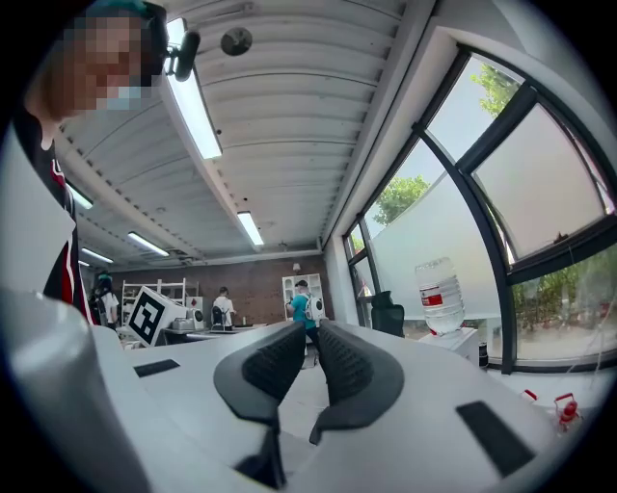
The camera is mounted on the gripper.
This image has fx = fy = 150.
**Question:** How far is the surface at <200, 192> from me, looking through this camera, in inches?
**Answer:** 77.3in

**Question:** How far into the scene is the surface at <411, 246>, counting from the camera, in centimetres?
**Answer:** 155.9cm

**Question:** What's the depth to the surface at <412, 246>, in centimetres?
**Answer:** 154.6cm

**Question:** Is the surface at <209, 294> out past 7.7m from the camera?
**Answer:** no

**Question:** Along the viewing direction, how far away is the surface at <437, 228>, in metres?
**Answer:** 1.163m

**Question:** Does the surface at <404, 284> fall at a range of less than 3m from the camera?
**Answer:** yes

